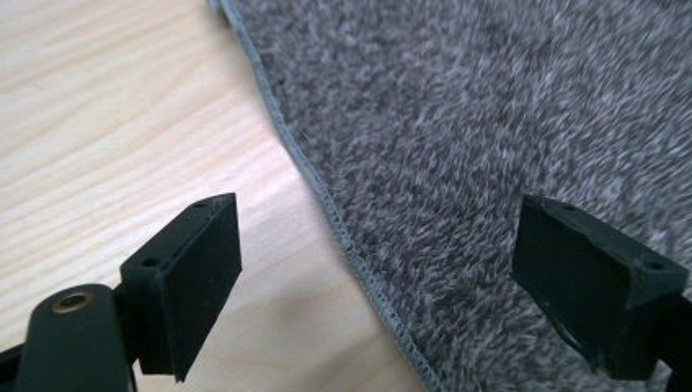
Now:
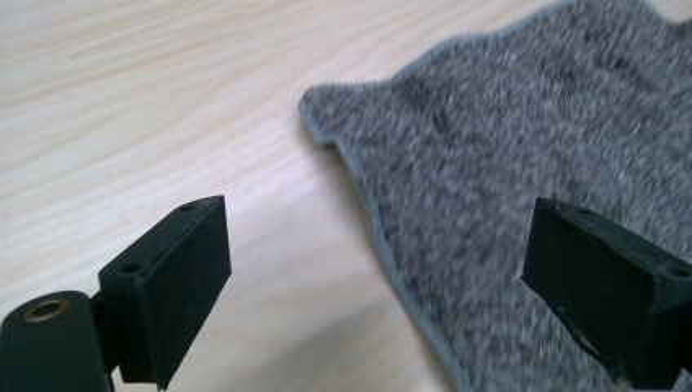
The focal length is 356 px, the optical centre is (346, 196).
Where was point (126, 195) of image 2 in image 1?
[95, 191]
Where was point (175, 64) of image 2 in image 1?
[152, 42]
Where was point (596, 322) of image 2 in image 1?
on the gripper
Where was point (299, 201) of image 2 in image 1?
[285, 190]
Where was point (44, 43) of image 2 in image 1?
[21, 31]
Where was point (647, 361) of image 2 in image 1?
on the gripper
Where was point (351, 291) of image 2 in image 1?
[345, 299]
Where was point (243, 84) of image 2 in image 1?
[226, 57]
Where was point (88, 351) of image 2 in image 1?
on the gripper
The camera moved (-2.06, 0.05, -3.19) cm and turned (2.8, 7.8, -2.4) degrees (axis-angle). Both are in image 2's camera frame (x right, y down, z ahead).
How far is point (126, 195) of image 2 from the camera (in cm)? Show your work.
Match in image 1: (95, 191)
Lens distortion: small
Corrected for the turn = (95, 191) rotated by (-2.8, -7.8, 2.4) degrees = (14, 196)
Shift in x = 14 - 126 = -112 px
Pixels from centre = 14 - 346 = -332 px
Depth = (focal length · move right - pixels from centre · move ahead) / shift = (356 · (-2.06) - (-332) · (-3.19)) / (-112) = (-733.36 - 1059.08) / (-112) = -1792.44 / (-112) = 16.0 cm
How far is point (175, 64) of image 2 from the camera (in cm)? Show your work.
Match in image 1: (152, 42)
Lens distortion: small
Corrected for the turn = (152, 42) rotated by (-2.8, -7.8, 2.4) degrees = (96, 40)
Shift in x = 96 - 175 = -79 px
Pixels from centre = 96 - 346 = -250 px
Depth = (focal length · move right - pixels from centre · move ahead) / shift = (356 · (-2.06) - (-250) · (-3.19)) / (-79) = (-733.36 - 797.5) / (-79) = -1530.86 / (-79) = 19.4 cm
